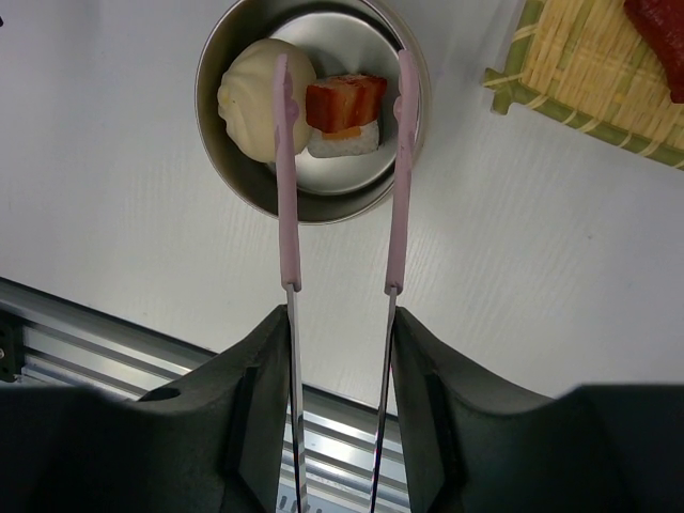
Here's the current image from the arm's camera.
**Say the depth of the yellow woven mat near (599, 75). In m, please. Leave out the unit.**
0.206

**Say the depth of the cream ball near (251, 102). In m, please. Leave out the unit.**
0.195

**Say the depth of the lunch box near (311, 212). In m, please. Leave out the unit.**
0.227

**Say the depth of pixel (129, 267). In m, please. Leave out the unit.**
0.313

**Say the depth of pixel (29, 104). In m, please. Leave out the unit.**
0.278

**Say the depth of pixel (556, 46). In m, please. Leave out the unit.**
0.202

